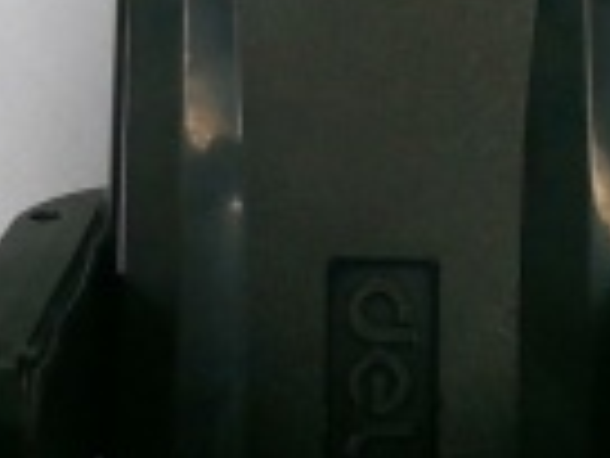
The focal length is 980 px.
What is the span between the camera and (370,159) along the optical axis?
0.254 feet

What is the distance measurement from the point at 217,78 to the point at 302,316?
0.066ft

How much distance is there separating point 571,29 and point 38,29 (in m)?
0.083

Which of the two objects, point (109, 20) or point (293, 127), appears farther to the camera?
point (109, 20)

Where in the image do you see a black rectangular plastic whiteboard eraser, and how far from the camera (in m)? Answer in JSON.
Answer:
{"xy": [383, 235], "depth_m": 0.077}

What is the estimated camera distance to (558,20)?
7.9cm

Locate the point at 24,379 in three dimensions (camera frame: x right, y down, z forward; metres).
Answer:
(-0.018, 0.009, 0.061)

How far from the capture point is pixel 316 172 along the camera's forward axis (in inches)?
3.04

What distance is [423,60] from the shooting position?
0.257 ft

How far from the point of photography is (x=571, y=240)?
0.078 meters

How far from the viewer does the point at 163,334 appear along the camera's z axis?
2.99 inches

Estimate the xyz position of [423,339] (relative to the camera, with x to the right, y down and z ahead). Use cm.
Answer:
(0.9, 0.8, 7.6)

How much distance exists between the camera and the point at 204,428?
7.5 cm

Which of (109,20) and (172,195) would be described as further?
(109,20)

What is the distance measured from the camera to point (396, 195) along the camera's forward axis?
0.077 metres
